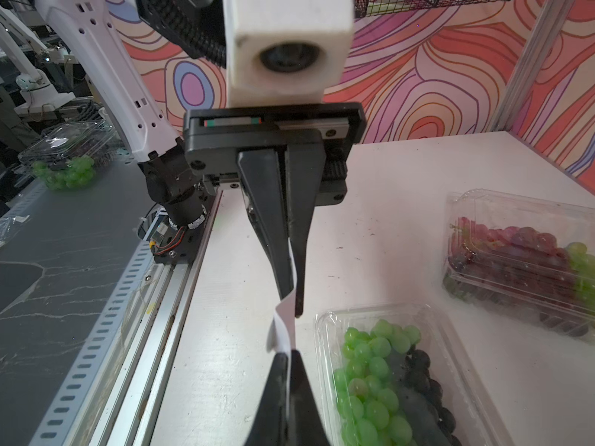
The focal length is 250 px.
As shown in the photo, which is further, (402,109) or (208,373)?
(402,109)

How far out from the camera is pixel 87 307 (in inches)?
14.61

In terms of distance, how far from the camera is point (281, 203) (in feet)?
0.43

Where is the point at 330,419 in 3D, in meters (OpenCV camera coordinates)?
(0.034, 0.188, 0.258)

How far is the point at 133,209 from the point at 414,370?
1.863 ft

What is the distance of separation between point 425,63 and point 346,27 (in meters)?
0.69

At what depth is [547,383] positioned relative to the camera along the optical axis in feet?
0.92

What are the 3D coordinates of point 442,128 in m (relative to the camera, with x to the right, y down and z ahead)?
(0.404, -0.248, 0.712)

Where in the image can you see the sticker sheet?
(280, 327)

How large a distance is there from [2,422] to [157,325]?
0.18 m

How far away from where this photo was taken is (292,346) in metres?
0.09

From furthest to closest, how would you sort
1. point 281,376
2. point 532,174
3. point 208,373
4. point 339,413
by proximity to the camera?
point 532,174 → point 208,373 → point 339,413 → point 281,376

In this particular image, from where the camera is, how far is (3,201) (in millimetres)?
566

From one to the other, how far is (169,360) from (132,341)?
62 mm

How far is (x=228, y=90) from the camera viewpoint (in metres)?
0.12

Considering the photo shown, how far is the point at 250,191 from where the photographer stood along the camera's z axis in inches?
5.12

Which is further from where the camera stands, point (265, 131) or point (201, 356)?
point (201, 356)

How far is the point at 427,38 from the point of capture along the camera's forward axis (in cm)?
58.3
